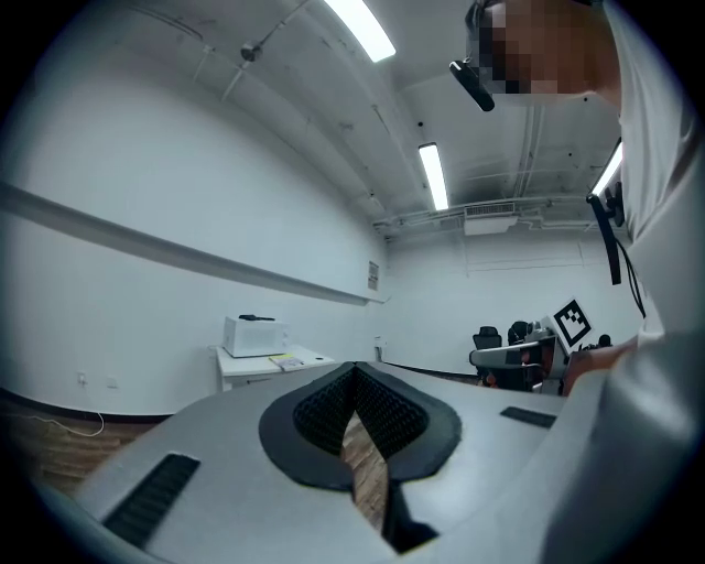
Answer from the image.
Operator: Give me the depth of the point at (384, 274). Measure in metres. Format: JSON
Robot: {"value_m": 3.843}
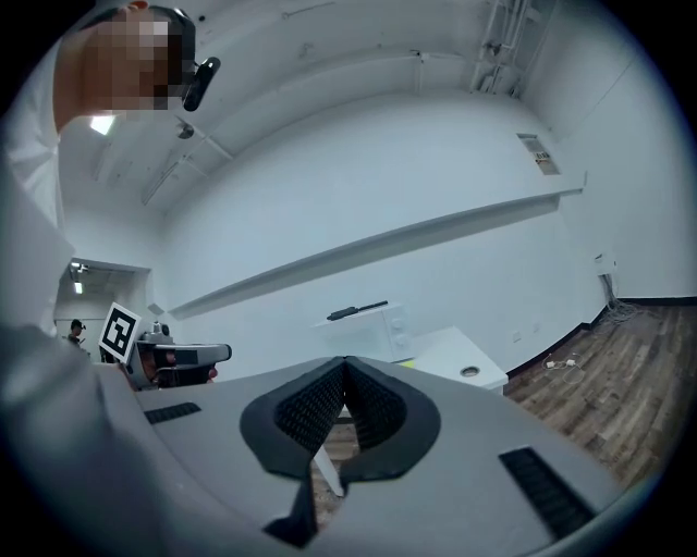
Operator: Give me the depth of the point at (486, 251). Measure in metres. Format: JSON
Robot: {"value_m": 1.093}
